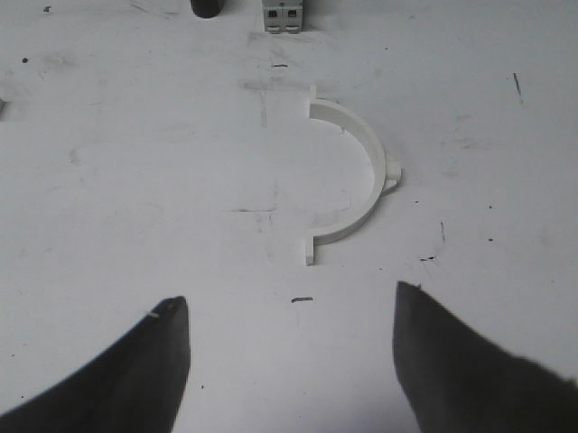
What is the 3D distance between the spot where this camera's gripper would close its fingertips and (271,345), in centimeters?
20.0

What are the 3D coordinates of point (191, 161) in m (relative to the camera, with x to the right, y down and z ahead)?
(-0.079, -0.037, 0.368)

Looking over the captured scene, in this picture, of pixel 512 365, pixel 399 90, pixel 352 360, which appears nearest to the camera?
pixel 512 365

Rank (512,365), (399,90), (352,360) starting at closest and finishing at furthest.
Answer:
(512,365), (352,360), (399,90)

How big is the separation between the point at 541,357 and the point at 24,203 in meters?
0.39

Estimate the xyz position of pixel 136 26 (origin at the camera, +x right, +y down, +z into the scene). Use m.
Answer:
(-0.143, -0.172, 0.430)

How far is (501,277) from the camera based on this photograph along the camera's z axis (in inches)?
12.72

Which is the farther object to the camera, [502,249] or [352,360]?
[502,249]

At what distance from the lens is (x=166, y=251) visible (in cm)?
33.6

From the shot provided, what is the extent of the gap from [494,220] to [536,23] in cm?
21.6

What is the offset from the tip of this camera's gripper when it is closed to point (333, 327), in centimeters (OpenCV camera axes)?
(3.0, 5.2, 19.4)

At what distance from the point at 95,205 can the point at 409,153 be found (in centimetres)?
25.6

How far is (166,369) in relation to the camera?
97 mm

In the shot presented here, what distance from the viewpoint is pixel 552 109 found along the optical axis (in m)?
0.38

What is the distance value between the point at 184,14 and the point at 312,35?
126 millimetres

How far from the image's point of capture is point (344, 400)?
291mm

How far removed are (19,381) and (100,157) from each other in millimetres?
174

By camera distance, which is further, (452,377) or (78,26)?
(78,26)

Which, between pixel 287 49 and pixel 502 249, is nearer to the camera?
pixel 502 249

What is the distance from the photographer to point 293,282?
32.4 centimetres

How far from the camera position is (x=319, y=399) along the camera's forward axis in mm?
291

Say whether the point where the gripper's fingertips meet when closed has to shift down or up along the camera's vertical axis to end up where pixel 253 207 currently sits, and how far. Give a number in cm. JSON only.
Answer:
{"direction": "up", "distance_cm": 3.1}

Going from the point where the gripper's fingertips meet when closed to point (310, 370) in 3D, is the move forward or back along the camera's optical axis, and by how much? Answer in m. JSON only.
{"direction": "forward", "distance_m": 0.182}

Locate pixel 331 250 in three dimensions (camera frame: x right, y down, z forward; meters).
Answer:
(0.034, 0.033, 0.334)

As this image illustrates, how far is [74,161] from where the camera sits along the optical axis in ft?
1.21

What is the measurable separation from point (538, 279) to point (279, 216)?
0.19m

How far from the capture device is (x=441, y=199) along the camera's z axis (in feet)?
1.15
